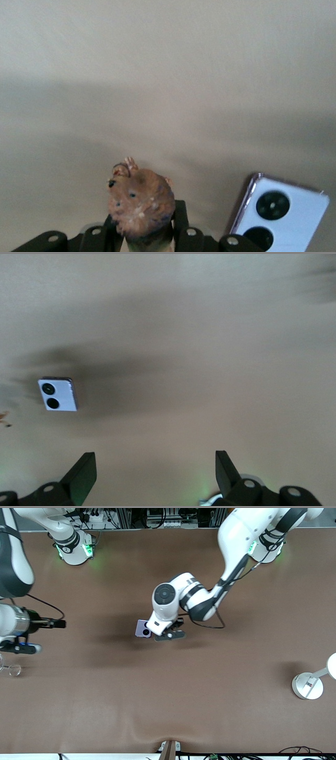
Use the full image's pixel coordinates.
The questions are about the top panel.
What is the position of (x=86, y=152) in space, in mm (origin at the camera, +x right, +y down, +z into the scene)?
(-79, 26, 226)

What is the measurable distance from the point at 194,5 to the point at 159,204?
16.7cm

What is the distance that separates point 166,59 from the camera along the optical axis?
0.687 ft

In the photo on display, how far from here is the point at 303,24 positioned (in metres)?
0.204

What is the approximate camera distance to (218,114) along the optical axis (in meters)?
0.219

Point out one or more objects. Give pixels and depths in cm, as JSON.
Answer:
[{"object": "phone", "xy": [280, 218], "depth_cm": 22.3}, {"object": "lion statue", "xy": [139, 207], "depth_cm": 10.7}]

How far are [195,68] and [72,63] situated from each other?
0.359 feet

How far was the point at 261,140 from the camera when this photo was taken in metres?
0.224

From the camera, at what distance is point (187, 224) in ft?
0.419

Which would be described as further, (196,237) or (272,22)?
(272,22)

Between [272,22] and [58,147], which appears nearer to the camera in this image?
[272,22]

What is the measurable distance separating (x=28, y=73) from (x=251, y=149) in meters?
0.217

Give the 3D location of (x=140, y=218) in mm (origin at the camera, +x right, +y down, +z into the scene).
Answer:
(-13, 42, 106)

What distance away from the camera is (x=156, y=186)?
0.116 m

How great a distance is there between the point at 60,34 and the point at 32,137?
0.100m

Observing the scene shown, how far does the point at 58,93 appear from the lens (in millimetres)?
215

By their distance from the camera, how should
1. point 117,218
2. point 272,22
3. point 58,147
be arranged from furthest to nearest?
point 58,147
point 272,22
point 117,218

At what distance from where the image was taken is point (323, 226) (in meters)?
0.241
